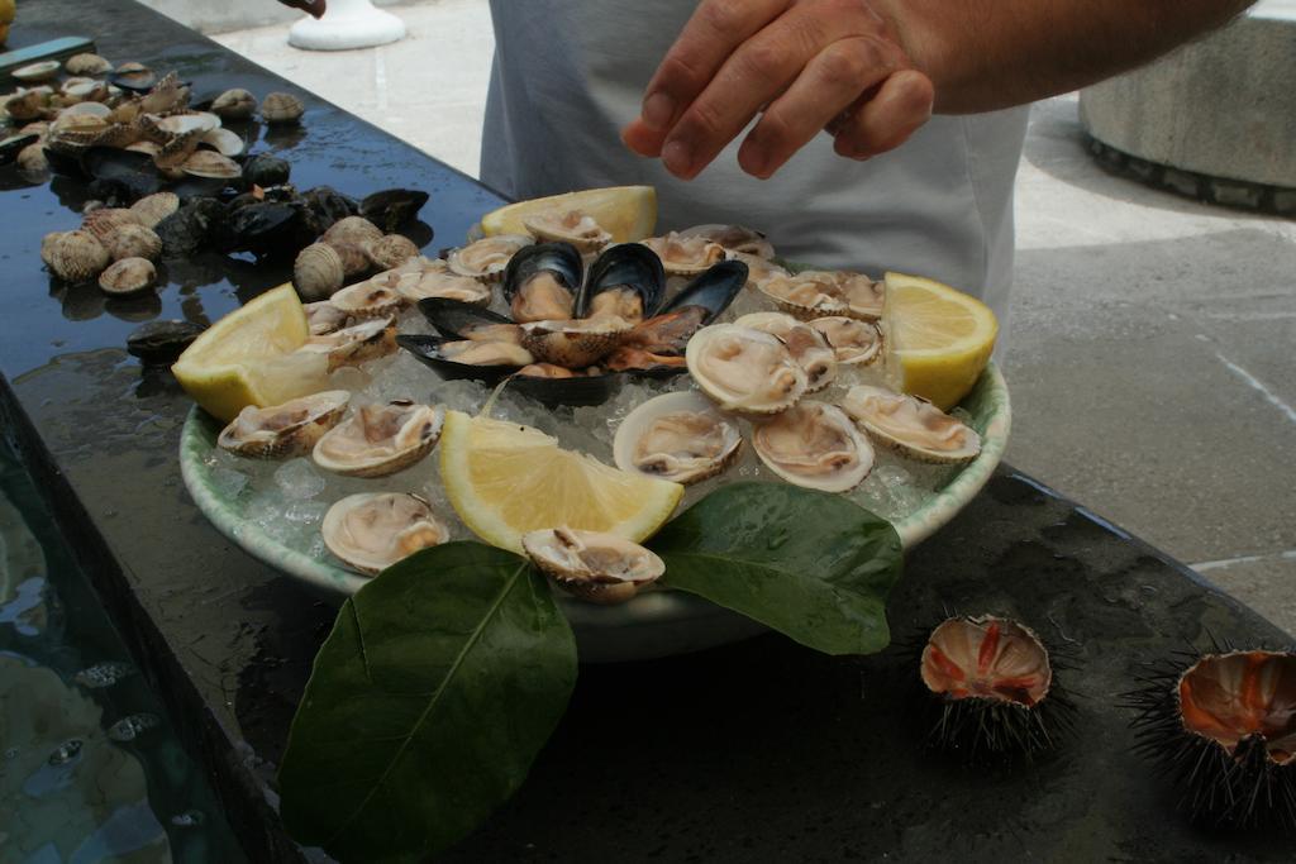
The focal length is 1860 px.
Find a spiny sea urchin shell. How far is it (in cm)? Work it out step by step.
Pixel: (991, 691)
Opposite edges: (934, 630), (1046, 752)
Span in pixels = sqrt((1046 - 934)**2 + (752 - 630)**2) = 166 px
Physical span ~ 5.8 cm
Depth = focal length * physical span / span in pixels = 1860 * 5.8 / 166 = 65.0 cm
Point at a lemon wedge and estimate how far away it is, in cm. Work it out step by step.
Pixel: (542, 486)
Opposite edges: (441, 463), (668, 515)
Span in pixels = sqrt((668 - 441)**2 + (515 - 463)**2) = 233 px
Physical span ~ 8.1 cm
Depth = focal length * physical span / span in pixels = 1860 * 8.1 / 233 = 64.7 cm
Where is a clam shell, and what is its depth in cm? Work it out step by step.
Pixel: (911, 426)
Opposite edges: (843, 397), (977, 453)
Span in pixels = sqrt((977 - 843)**2 + (453 - 397)**2) = 145 px
Physical span ~ 5.5 cm
Depth = focal length * physical span / span in pixels = 1860 * 5.5 / 145 = 70.6 cm
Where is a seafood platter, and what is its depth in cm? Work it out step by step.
Pixel: (589, 397)
Opposite edges: (186, 430), (1004, 391)
Span in pixels = sqrt((1004 - 186)**2 + (430 - 391)**2) = 819 px
Physical span ~ 31.2 cm
Depth = focal length * physical span / span in pixels = 1860 * 31.2 / 819 = 70.9 cm
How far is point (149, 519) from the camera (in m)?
0.81
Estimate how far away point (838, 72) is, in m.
0.74
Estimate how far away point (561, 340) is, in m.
0.73
